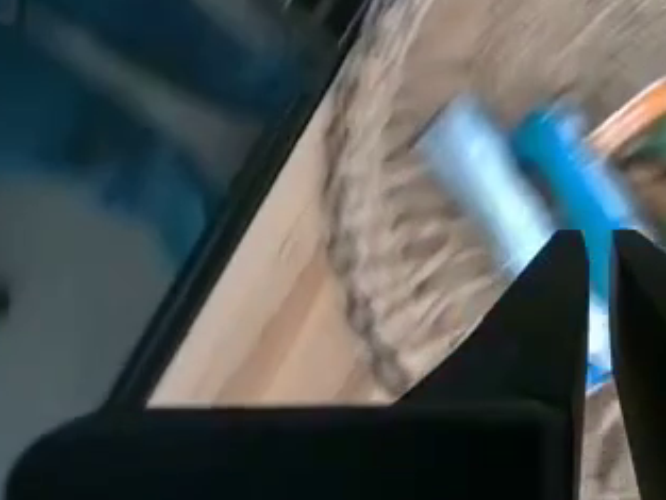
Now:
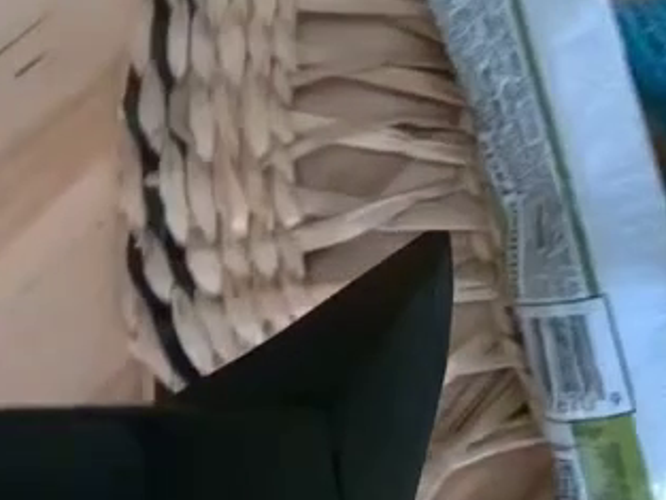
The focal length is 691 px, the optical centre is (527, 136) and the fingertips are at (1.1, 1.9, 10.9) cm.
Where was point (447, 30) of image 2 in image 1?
[439, 175]
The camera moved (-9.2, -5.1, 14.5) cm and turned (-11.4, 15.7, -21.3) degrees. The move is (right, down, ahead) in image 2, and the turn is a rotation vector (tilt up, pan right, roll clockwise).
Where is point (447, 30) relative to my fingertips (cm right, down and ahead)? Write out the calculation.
Match in image 1: (439, 175)
Lens distortion: small
Without the rotation = (439, 175) rotated by (11.4, -15.7, 21.3) degrees = (253, -39)
Shift in x = 253 − 447 = -194 px
Pixels from centre = 253 − 527 = -274 px
Depth = (focal length × move right − pixels from centre × move ahead) / shift = (691 × (-9.2) − (-274) × 14.5) / (-194) = (-6357.2 − (-3973)) / (-194) = -2384.2 / (-194) = 12.3 cm
Right of the camera = (x − centre x) × depth / focal length = (447 − 527) × 12.3 / 691 = -1.4 cm
Down from the camera = (y − centre y) × depth / focal length = (30 − 136) × 12.3 / 691 = -1.9 cm
From the fingertips = (right, down, depth) − fingertips = (-1.4, -1.9, 12.3) − (1.1, 1.9, 10.9) = (-2.5, -3.8, 1.4) cm
If I closed now, would that point be between the fingertips? no
